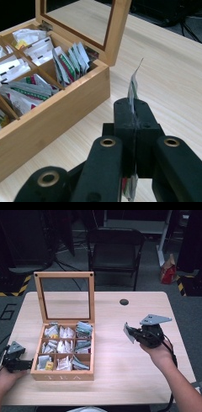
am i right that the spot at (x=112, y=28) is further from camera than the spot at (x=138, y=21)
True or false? False
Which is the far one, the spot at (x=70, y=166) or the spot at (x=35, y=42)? The spot at (x=35, y=42)
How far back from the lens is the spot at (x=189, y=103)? 325 mm
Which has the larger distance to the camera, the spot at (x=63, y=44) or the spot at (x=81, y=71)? The spot at (x=63, y=44)
